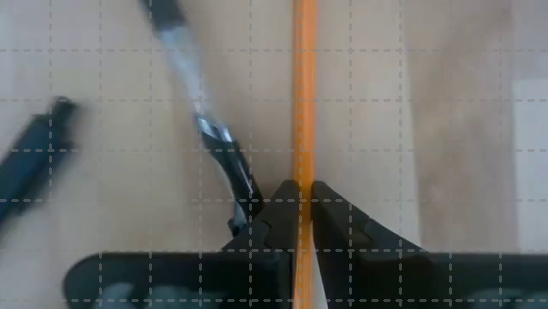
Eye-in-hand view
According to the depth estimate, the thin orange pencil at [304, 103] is 10.1 centimeters from the camera.
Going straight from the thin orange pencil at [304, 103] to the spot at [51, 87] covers 8.6 centimeters.
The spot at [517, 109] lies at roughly 10.5 centimeters from the camera.
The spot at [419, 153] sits 10.2 centimeters from the camera.
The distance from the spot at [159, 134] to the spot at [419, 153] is 9.4 centimeters.
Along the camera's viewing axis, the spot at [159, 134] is 9.5 centimeters out.
